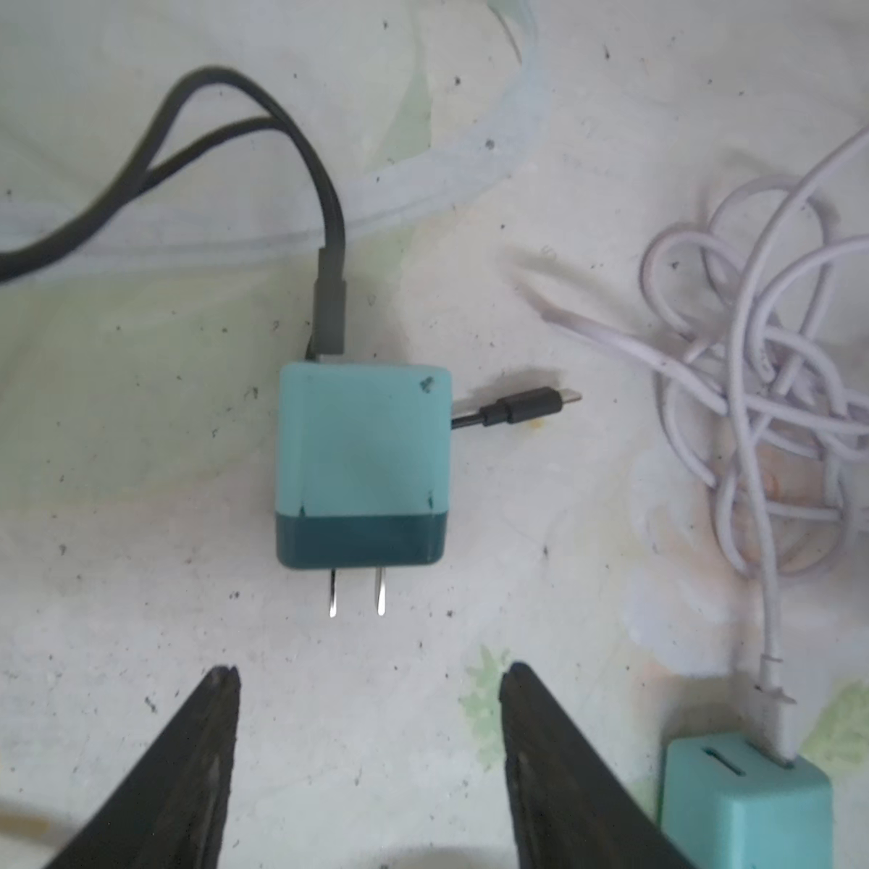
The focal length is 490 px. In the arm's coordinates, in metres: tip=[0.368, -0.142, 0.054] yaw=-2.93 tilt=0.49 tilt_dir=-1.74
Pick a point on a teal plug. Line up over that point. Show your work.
Teal plug: at (744, 809)
Spot straight below the gripper: (343, 607)
Offset right in the picture ≈ 0.111 m
Offset up in the picture ≈ -0.055 m
Picture right, in the arm's axes = (cos(yaw), sin(yaw)) = (cos(-2.93), sin(-2.93)) = (-0.978, -0.210)
Picture up, in the arm's axes = (-sin(yaw), cos(yaw)) = (0.210, -0.978)
Move = offset right · picture right + offset up · picture up = 0.111 · (-0.978, -0.210) + (-0.055) · (0.210, -0.978) = (-0.120, 0.030) m
Target = tip + move = (0.368, -0.142) + (-0.120, 0.030) = (0.248, -0.112) m
Length of the move = √((-0.120)² + 0.030²) = 0.124 m
Lined up to begin with (within 0.02 m)? 0.124 ≥ 0.02, so no
